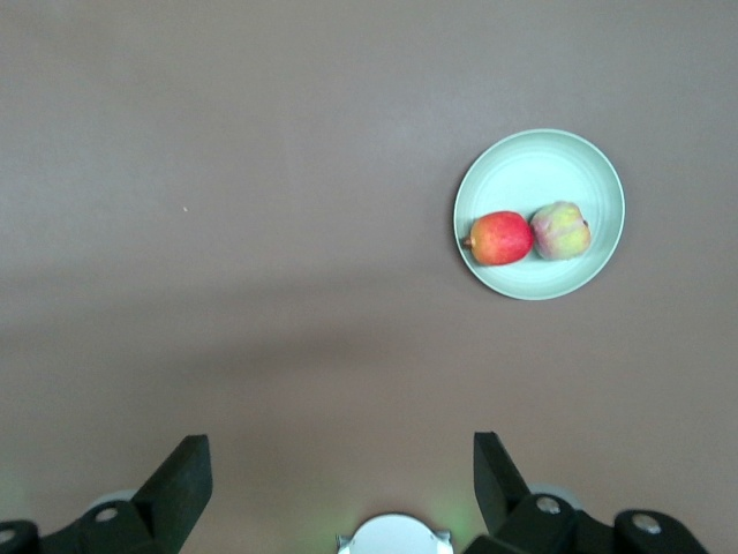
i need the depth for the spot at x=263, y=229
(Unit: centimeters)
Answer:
63.7 cm.
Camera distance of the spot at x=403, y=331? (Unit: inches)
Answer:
25.7 in.
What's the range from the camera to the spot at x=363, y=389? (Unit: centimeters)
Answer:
67.5 cm.
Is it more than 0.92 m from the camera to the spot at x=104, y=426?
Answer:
No.
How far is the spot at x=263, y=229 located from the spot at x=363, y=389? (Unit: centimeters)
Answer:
28.0 cm.
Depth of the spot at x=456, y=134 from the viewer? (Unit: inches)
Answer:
23.5 in.
